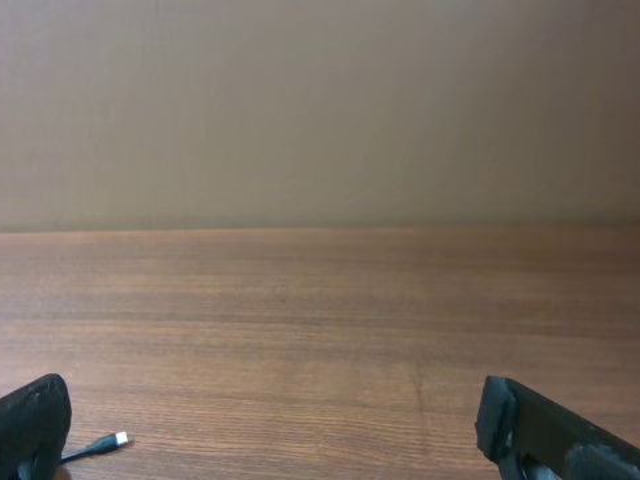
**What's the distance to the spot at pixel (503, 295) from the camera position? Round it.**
46 centimetres

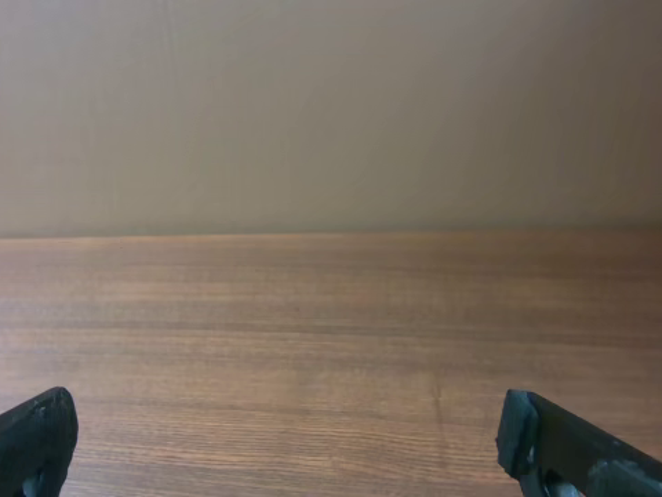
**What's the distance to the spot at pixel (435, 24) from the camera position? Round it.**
52 centimetres

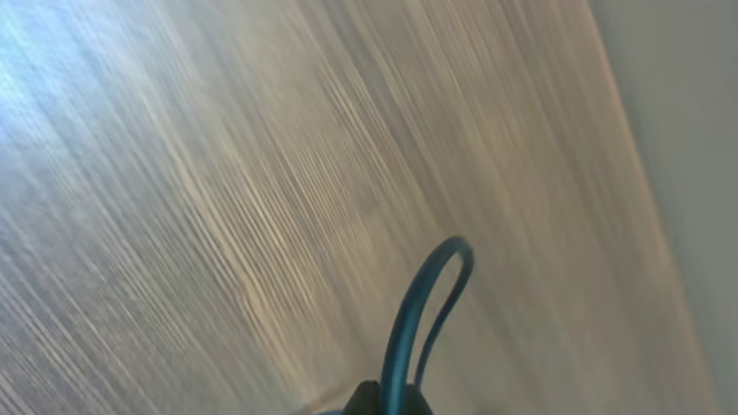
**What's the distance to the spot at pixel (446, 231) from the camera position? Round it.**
33 centimetres

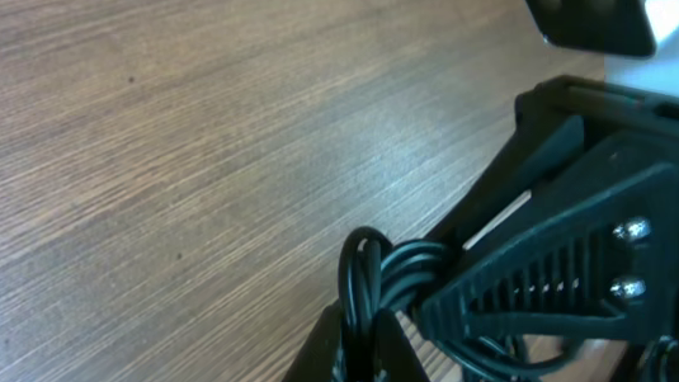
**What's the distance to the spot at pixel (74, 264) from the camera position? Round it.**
23 centimetres

